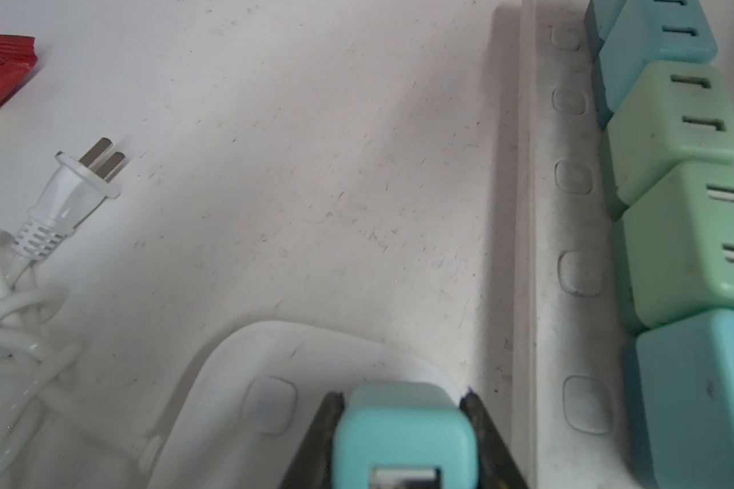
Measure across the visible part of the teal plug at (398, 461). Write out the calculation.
Physical span ≈ 2.6 cm
Edge pixels: (332, 461), (477, 461)
Apparent span = 477 - 332 = 145 px
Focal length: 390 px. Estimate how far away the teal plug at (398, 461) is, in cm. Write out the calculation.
Depth = focal length × physical span / apparent span = 390 × 2.6 / 145 = 7.0 cm
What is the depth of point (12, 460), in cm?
14.8
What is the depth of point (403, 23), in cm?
26.6
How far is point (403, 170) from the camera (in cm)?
20.8
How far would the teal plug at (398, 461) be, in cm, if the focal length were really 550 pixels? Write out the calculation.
Depth = focal length × physical span / apparent span = 550 × 2.6 / 145 = 9.9 cm
